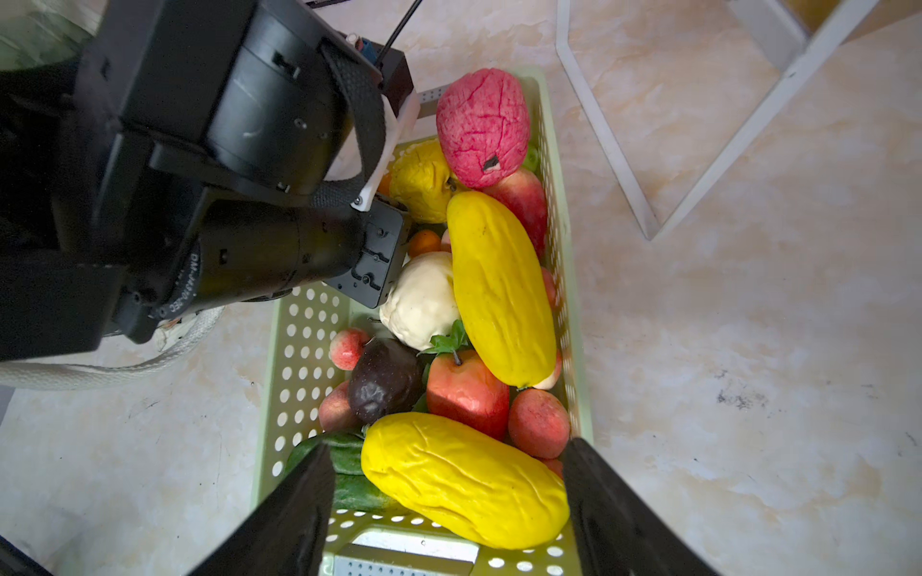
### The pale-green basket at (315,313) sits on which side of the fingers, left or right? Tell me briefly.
That's left.

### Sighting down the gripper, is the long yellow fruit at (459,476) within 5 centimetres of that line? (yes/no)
no

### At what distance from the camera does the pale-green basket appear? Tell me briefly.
Roughly 27.2 centimetres from the viewpoint.

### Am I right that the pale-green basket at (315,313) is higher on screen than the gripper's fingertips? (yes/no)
Yes.

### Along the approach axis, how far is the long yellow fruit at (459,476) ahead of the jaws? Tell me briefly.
4.9 centimetres.

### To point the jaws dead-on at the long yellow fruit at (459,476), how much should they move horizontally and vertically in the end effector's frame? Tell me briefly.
You'd move 0.8 centimetres to the right and 8.5 centimetres down.

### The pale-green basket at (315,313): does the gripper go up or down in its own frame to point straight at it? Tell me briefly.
You'd move down.

